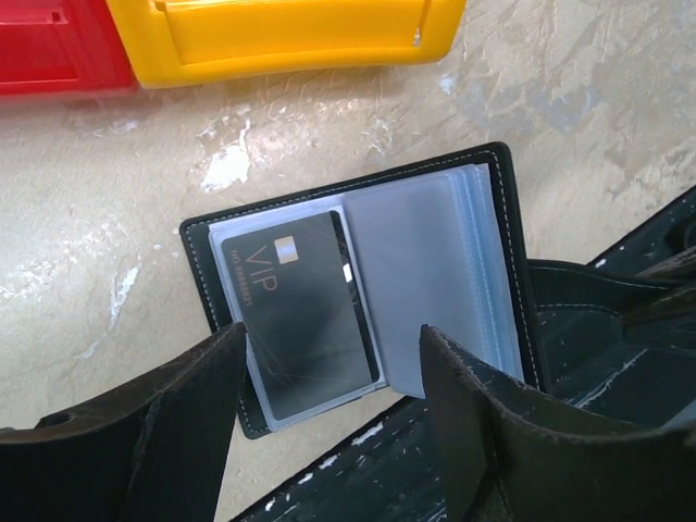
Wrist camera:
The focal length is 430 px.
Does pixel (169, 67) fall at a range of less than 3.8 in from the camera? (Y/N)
N
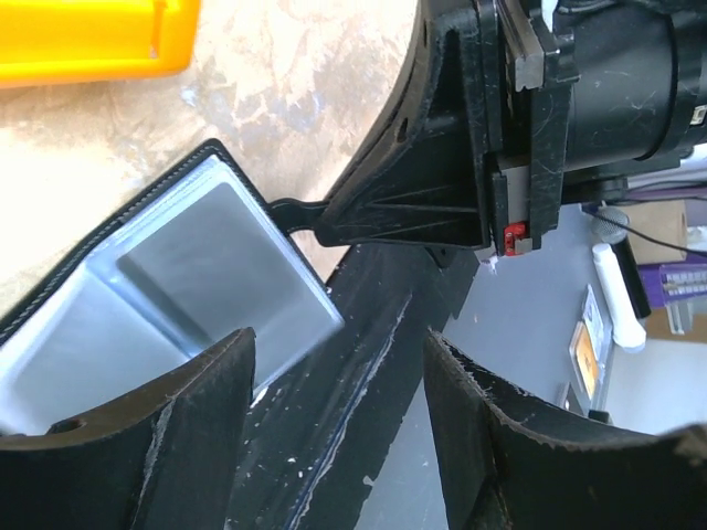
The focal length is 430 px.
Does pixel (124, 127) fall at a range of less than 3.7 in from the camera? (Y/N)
N
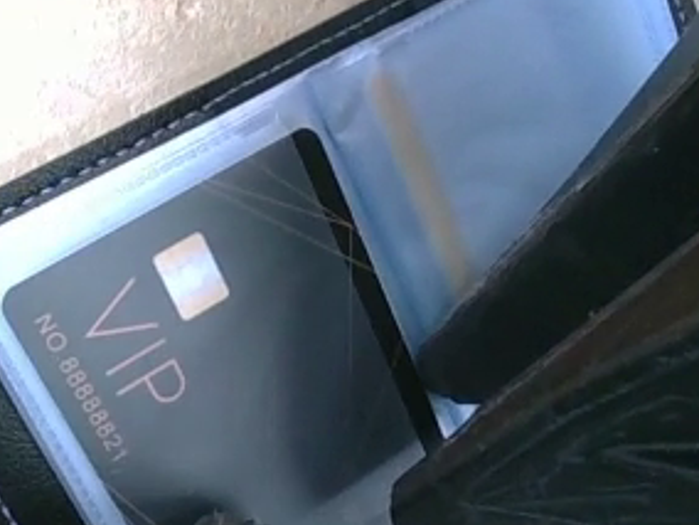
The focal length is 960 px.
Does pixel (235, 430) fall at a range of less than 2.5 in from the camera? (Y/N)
N
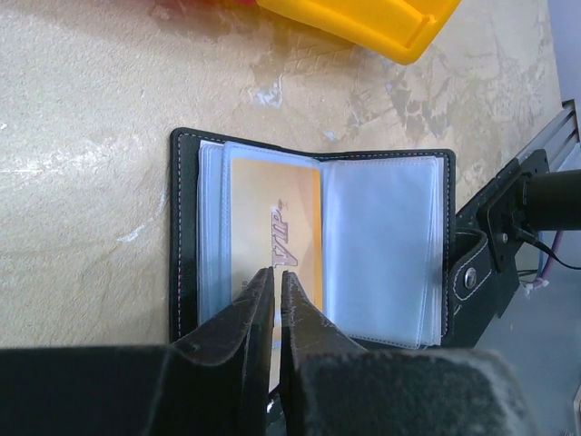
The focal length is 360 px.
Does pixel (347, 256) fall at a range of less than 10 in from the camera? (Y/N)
Y
